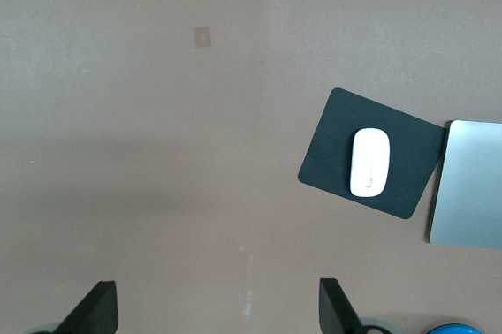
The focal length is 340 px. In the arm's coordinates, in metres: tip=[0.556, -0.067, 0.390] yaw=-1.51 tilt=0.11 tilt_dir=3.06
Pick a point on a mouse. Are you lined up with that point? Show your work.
Mouse: pixel (371, 144)
Going straight down, the gripper lands at: (238, 146)
Error right in the picture ≈ 0.208 m
Error up in the picture ≈ 0.003 m
Picture right, in the arm's axes = (cos(yaw), sin(yaw)) = (cos(-1.51), sin(-1.51)) = (0.061, -0.998)
Picture up, in the arm's axes = (-sin(yaw), cos(yaw)) = (0.998, 0.061)
Move = error right · picture right + error up · picture up = 0.208 · (0.061, -0.998) + 0.003 · (0.998, 0.061) = (0.016, -0.207) m
New position = tip + move = (0.556, -0.067) + (0.016, -0.207) = (0.572, -0.274) m
Distance to move = √(0.016² + (-0.207)²) = 0.208 m
Lined up (within 0.02 m)? 0.208 ≥ 0.02, so no
